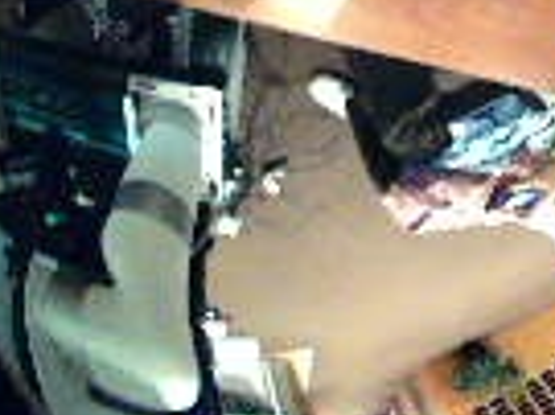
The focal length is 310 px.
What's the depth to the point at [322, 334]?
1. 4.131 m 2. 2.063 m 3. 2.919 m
3.
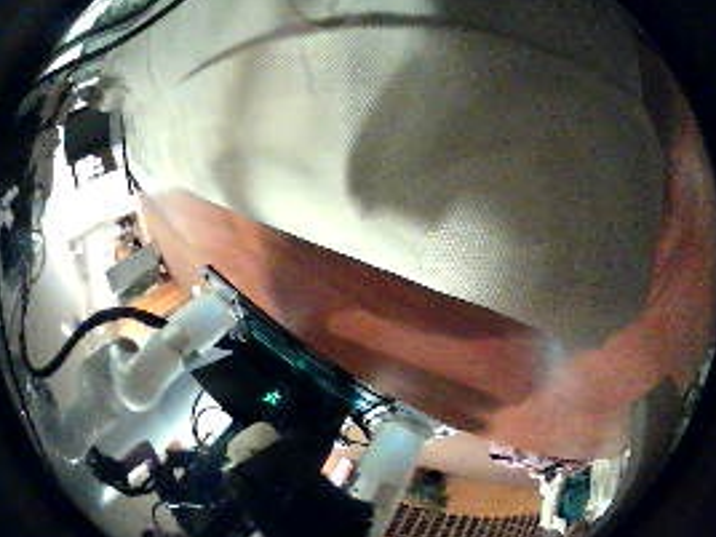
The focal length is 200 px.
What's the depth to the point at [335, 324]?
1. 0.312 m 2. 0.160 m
2.
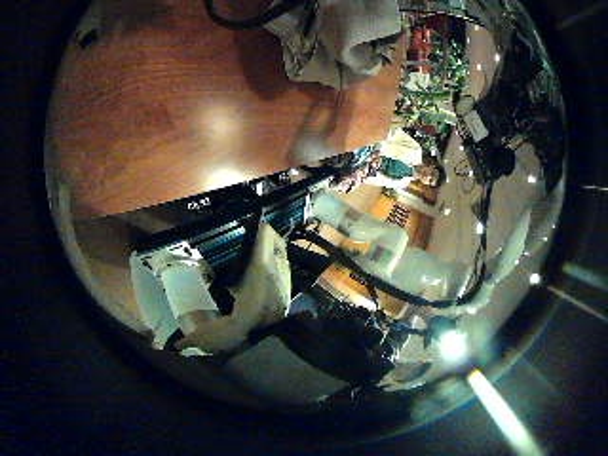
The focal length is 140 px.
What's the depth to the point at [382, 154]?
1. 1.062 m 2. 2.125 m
1.
